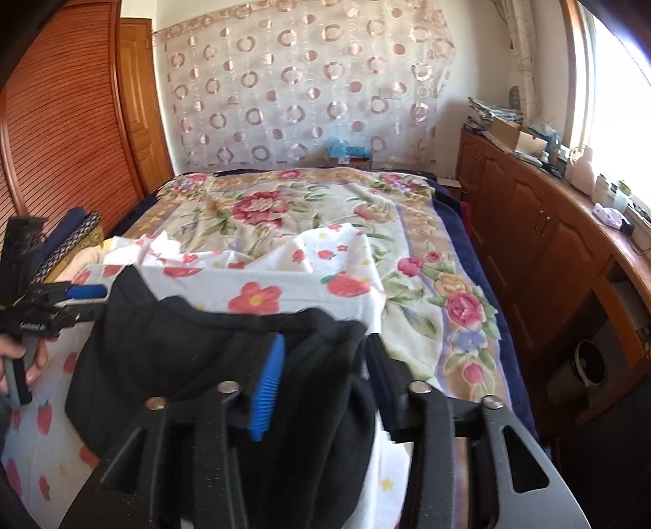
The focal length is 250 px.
Operator: From this vantage point, how far off is the point at [418, 85]? Round it. Say it as you would aloud.
Robot: One hundred twenty-eight centimetres.
Operator: Distance of the point at [341, 194] from camera < 80 centimetres? (yes/no)
Robot: No.
Operator: How far apart, point to point, are the point at [484, 191] and the point at [226, 250]? Round it. Say it as you would aloud.
Robot: One hundred forty-nine centimetres.
Operator: Depth to the point at [250, 306], please. Round it. Say it as you would aloud.
Robot: Twenty-nine centimetres.
Operator: whats closer to the camera the point at [484, 191] or the point at [226, 250]
Robot: The point at [226, 250].
Operator: distance camera the point at [180, 111]
Round it. Say it as you would aloud.
Robot: One hundred fifty centimetres.
Operator: If I'm looking through this camera, how far away is the point at [400, 440]? Round it. Say it as you would aloud.
Robot: Seven centimetres.
